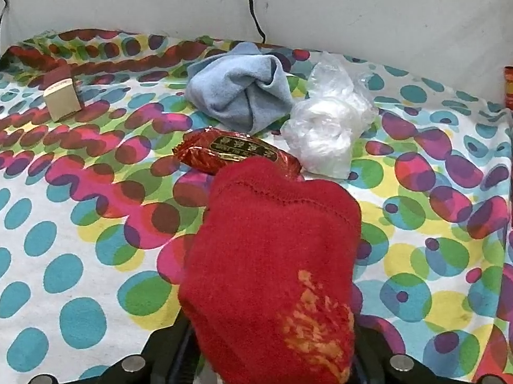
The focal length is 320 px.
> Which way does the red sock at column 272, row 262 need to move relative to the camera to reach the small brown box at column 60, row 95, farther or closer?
farther
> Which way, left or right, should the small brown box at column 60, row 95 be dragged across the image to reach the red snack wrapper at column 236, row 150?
right
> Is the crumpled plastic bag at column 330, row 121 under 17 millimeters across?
no
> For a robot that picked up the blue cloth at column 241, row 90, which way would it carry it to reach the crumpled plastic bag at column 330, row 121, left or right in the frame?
right
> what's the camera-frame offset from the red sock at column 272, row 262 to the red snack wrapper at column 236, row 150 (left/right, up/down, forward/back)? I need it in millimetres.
17 to the left, then 48 up, then 72 forward
